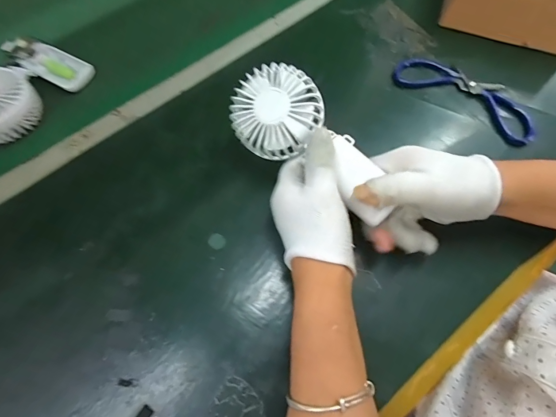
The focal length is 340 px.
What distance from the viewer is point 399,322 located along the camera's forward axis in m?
0.341

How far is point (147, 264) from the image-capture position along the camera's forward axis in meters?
0.345

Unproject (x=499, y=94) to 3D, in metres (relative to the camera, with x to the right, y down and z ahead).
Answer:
(0.266, -0.137, 0.424)

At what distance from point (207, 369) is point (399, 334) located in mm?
184

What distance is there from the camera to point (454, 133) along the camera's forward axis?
0.411 m

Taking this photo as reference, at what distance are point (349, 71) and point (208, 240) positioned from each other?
0.272 meters

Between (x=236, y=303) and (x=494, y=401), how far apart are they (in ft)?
0.689

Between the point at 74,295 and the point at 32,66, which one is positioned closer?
the point at 74,295

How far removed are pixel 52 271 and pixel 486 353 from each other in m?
0.421

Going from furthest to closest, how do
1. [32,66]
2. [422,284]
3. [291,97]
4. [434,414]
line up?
1. [32,66]
2. [422,284]
3. [291,97]
4. [434,414]

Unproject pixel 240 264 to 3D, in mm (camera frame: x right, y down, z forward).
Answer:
(-38, 56, 345)

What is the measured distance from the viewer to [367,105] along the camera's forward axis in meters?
0.424

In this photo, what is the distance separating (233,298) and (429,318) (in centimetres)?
19.3

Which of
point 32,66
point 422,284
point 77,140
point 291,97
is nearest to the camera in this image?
point 291,97

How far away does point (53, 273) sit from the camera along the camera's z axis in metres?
0.330

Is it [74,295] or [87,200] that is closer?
[74,295]

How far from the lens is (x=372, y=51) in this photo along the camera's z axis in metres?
0.443

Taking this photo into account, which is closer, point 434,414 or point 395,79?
point 434,414

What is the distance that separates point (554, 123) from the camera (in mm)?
414

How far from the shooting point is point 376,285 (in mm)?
344

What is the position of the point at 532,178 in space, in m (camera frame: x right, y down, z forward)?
(0.218, -0.026, 0.303)

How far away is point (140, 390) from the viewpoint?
301 millimetres

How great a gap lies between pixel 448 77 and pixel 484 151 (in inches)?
4.04
